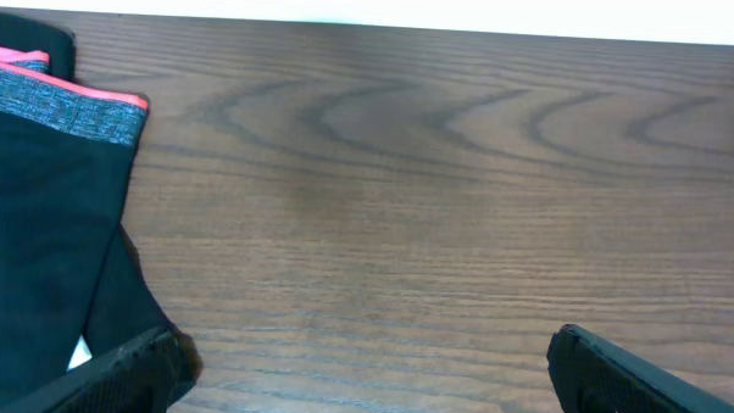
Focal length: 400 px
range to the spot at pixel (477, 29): 39.7 cm
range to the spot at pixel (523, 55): 39.6 cm
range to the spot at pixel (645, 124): 38.9 cm
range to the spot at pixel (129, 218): 31.5 cm
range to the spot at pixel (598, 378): 7.5 cm
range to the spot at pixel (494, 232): 34.3 cm
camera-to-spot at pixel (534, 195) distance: 35.6 cm
